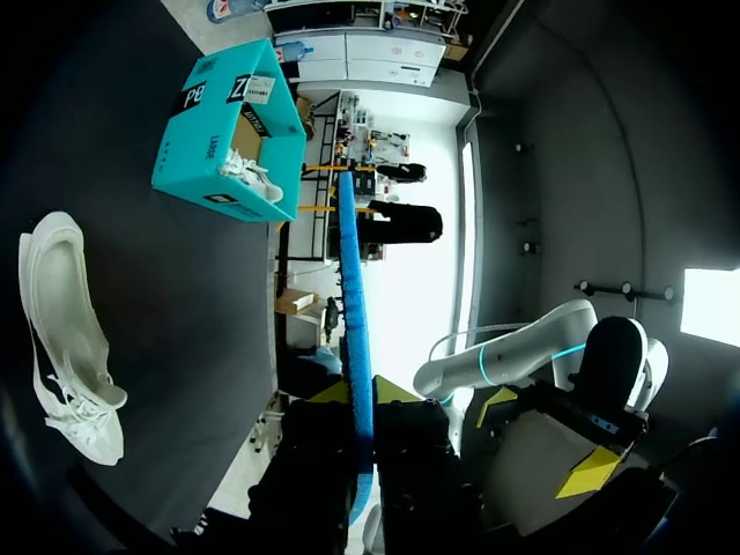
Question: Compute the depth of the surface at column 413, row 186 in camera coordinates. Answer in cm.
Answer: 324.1 centimetres

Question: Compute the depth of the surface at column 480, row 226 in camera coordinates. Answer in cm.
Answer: 297.8 centimetres

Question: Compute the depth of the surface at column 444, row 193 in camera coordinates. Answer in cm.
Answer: 328.8 centimetres

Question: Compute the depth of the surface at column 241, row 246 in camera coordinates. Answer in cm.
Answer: 62.6 centimetres

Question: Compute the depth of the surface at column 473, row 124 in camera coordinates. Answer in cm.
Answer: 289.0 centimetres

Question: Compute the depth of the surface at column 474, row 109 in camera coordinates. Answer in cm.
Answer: 262.7 centimetres

